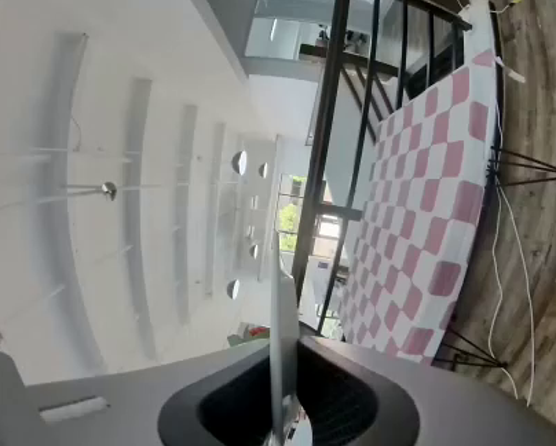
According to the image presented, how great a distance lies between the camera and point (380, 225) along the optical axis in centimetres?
72.1

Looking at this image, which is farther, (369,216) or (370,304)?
(369,216)

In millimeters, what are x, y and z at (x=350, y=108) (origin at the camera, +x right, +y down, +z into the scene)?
(868, -1428, 2300)

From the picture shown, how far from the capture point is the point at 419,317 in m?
0.402

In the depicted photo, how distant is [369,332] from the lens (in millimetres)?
632

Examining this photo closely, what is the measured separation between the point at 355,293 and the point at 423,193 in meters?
0.541

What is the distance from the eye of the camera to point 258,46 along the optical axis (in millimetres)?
3136

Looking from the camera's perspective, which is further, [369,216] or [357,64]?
[357,64]

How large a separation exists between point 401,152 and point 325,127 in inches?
17.18

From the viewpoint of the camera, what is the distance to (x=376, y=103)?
225.6 cm

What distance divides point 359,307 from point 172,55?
330.2 cm

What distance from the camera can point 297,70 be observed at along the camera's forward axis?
3062 mm

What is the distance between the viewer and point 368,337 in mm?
630

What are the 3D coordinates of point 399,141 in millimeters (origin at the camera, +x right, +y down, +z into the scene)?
(420, -291, 633)

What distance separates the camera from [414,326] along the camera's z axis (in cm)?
40.8

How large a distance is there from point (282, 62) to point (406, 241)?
3.749m

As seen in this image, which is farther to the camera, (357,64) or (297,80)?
(297,80)

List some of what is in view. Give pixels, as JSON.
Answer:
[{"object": "plate", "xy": [281, 337]}]
